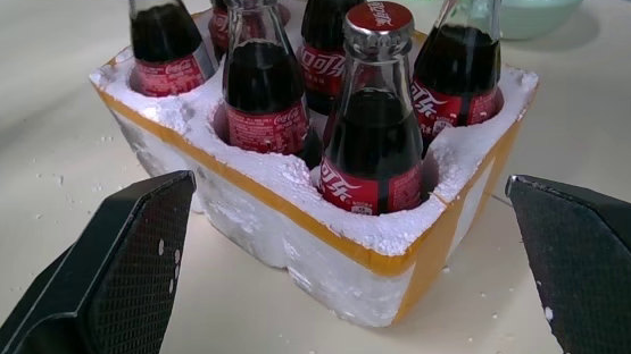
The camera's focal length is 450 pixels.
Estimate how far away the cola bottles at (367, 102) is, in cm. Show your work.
True size ~ 9.5 cm
Opposite edges: (367, 2), (367, 215)
Size in pixels = 215 - 2 = 213 px
Distance = focal length * true size / size in pixels = 450 * 9.5 / 213 = 20.1 cm
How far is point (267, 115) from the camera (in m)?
0.239
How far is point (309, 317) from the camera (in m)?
0.281
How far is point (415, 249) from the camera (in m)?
0.195
